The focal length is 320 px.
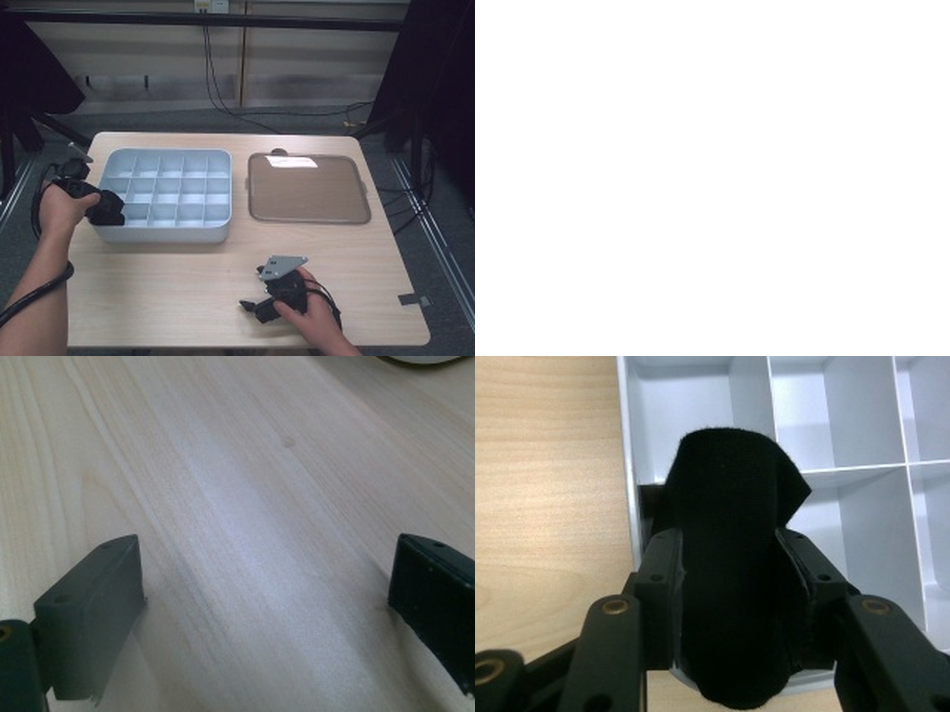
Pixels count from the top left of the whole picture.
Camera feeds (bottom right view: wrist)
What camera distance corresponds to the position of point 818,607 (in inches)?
2.94

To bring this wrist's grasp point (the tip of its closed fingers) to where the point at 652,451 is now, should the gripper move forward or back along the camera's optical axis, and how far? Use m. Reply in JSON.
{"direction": "forward", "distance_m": 0.067}

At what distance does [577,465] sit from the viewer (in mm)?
172

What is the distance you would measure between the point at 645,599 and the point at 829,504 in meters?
0.160

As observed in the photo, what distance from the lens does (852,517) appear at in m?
0.191

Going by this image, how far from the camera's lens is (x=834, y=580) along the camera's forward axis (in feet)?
0.246

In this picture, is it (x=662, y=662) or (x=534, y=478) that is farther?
(x=534, y=478)

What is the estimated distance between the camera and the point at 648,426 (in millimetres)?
180

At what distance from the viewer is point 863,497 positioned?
0.180 metres

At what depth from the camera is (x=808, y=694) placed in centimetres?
19.8

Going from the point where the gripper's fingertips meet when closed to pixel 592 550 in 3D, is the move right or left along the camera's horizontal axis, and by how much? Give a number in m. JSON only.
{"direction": "left", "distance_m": 0.070}

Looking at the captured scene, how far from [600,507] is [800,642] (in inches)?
5.20

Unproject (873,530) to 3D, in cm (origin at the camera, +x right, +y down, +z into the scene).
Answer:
(8.5, -0.2, 17.5)

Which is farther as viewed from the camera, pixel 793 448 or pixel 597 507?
pixel 793 448

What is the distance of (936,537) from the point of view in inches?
8.31

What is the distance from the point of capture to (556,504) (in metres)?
0.169

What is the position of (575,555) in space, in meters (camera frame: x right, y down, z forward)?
(-0.074, 0.012, 0.170)

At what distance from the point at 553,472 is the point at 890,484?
0.566ft

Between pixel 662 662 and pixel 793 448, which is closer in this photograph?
pixel 662 662

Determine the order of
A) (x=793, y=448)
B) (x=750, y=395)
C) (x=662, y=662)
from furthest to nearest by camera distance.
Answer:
(x=793, y=448) > (x=750, y=395) > (x=662, y=662)

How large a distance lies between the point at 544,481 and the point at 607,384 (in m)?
0.065

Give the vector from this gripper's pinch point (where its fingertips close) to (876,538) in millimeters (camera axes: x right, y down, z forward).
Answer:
(82, -4, 60)

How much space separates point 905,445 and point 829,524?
6.4 centimetres

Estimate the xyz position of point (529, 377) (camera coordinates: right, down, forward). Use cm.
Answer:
(-9.9, -8.5, 16.7)

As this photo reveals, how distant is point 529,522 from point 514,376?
3.15 inches

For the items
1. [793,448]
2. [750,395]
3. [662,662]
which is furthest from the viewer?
[793,448]

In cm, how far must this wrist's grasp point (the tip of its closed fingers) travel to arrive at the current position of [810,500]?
10.6
